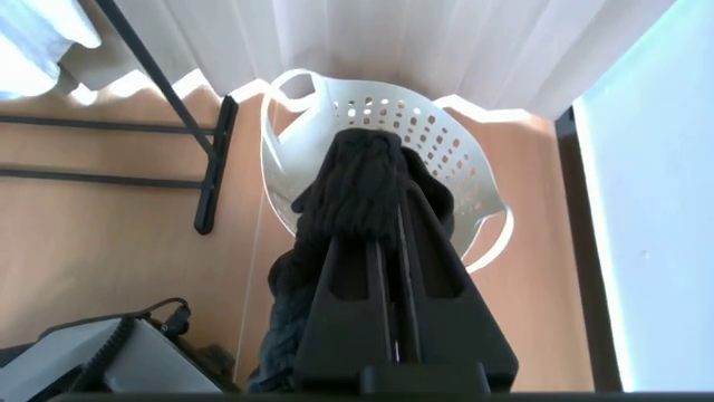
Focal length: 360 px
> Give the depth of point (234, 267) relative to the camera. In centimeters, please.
90.6 centimeters
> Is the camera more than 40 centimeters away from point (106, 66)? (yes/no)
yes
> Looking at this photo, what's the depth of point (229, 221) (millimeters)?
950 millimeters
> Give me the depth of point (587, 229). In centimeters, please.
92.1 centimeters
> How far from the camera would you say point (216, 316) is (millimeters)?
863 millimeters
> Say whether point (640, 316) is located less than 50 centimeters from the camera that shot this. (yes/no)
no
